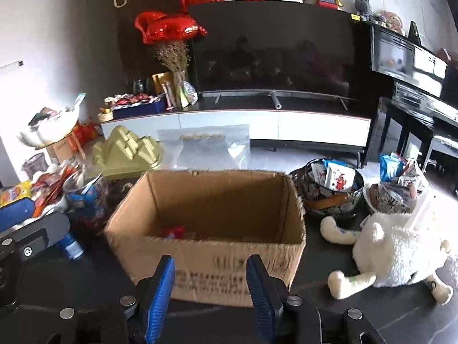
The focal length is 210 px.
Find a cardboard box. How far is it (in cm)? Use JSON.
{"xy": [235, 215], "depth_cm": 36.4}
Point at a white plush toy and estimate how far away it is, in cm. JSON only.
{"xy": [380, 255], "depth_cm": 25.3}
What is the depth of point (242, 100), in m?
1.357
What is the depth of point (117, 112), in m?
1.333
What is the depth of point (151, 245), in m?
0.226
